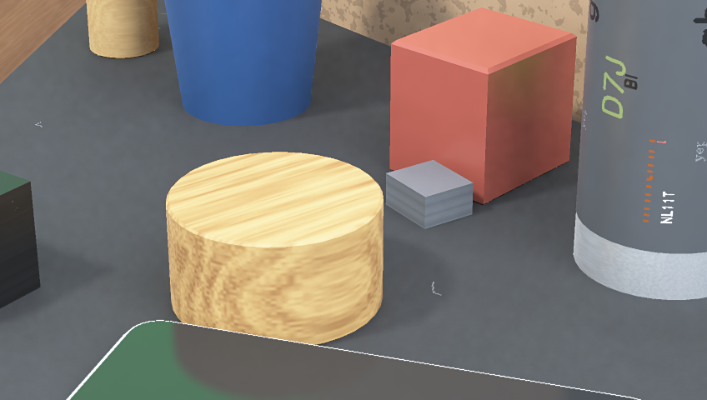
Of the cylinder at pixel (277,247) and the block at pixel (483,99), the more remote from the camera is the block.
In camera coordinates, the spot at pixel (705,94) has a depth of 44.9 cm.
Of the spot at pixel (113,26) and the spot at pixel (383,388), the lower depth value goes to the spot at pixel (383,388).
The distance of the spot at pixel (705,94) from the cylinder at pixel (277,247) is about 12.3 cm.
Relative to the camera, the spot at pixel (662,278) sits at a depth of 47.4 cm.
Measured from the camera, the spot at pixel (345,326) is 45.6 cm away.
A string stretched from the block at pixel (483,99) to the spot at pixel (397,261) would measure 6.0 cm.
